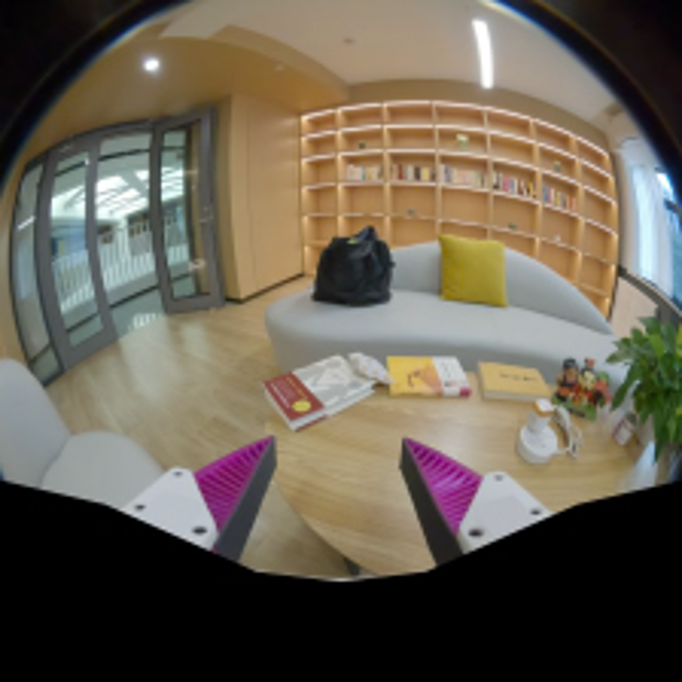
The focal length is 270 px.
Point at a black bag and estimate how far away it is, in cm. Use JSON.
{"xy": [354, 269], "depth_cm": 112.9}
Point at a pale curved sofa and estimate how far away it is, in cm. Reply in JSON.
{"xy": [427, 312], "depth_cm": 117.4}
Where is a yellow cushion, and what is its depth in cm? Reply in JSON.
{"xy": [473, 269], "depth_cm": 125.6}
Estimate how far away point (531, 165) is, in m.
1.642
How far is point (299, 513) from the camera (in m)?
0.339
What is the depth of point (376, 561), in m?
0.260
